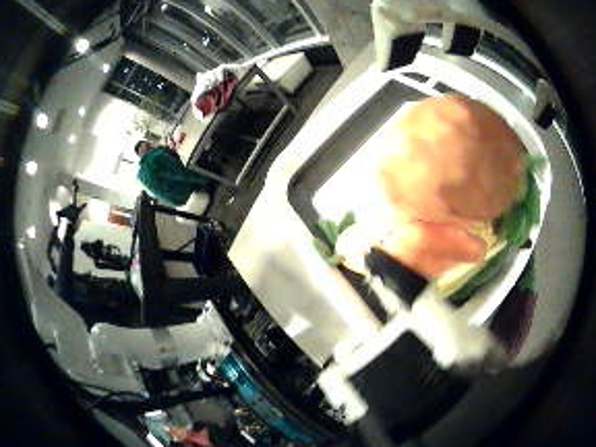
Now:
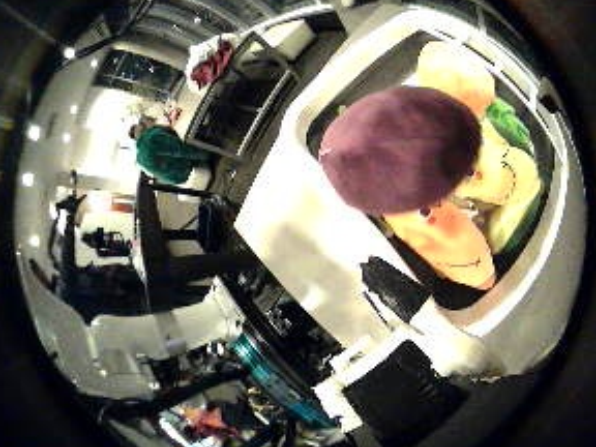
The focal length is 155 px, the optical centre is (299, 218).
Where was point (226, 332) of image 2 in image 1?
[215, 351]
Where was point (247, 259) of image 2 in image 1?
[238, 285]
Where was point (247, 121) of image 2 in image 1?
[246, 150]
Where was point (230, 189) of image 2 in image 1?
[227, 215]
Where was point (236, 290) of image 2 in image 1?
[228, 314]
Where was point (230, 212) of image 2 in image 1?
[226, 238]
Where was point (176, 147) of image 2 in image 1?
[178, 171]
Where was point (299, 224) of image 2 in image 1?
[285, 257]
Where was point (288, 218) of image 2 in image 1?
[277, 251]
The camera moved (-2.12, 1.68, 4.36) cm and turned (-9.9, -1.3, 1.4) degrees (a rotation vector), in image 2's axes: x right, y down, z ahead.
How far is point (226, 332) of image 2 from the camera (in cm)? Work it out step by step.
In image 1: (215, 351)
Lens distortion: too large to triangulate
Depth ≈ 29.7 cm
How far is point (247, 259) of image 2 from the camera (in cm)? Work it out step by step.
In image 1: (238, 285)
Lens distortion: too large to triangulate
Depth ≈ 65.4 cm
